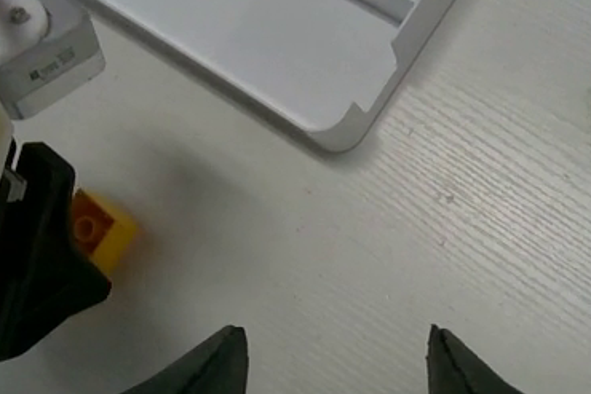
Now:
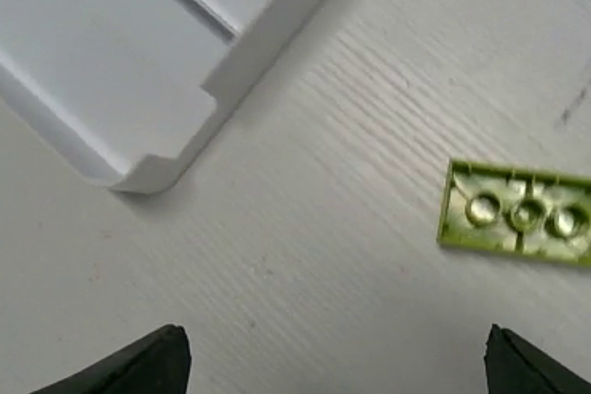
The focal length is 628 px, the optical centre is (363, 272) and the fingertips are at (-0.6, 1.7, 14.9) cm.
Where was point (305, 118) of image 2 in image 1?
[465, 71]
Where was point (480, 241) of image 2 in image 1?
out of view
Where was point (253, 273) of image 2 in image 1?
[436, 201]
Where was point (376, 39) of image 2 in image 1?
[514, 0]
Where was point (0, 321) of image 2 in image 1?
[225, 277]
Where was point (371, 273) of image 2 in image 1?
[536, 185]
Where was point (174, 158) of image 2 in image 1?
[366, 112]
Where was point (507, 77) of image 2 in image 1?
out of view
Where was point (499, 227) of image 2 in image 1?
out of view
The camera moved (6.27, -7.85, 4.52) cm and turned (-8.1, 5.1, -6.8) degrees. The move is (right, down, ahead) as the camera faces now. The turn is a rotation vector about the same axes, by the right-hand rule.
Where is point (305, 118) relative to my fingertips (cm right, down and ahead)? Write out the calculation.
In image 1: (465, 71)
Lens distortion: small
With the camera's turn undone = (465, 71) rotated by (8.1, -5.1, 6.8) degrees = (442, -18)
Shift in x = 442 - 305 = 137 px
Pixels from centre = 442 - 363 = 79 px
Depth = (focal length * move right - pixels from centre * move ahead) / shift = (628 * 6.27 - 79 * 4.52) / 137 = (3937.56 - 357.08) / 137 = 3580.48 / 137 = 26.1 cm
Right of the camera = (x - centre x) * depth / focal length = (305 - 363) * 26.1 / 628 = -2.4 cm
Down from the camera = (y - centre y) * depth / focal length = (118 - 272) * 26.1 / 628 = -6.4 cm
From the fingertips = (right, down, depth) - fingertips = (-2.4, -6.4, 26.1) - (-0.6, 1.7, 14.9) = (-1.8, -8.1, 11.2) cm
Would the fingertips close on that exact spot? no
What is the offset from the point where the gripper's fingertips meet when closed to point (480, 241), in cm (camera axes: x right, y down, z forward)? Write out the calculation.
In image 1: out of view, so can't triangulate
Depth ≈ 23.6 cm
Right of the camera = (x - centre x) * depth / focal length = (480 - 363) * 23.6 / 628 = 4.4 cm
Down from the camera = (y - centre y) * depth / focal length = (241 - 272) * 23.6 / 628 = -1.2 cm
From the fingertips = (right, down, depth) - fingertips = (4.4, -1.2, 23.6) - (-0.6, 1.7, 14.9) = (5.0, -2.9, 8.7) cm
Would the fingertips close on that exact spot? no
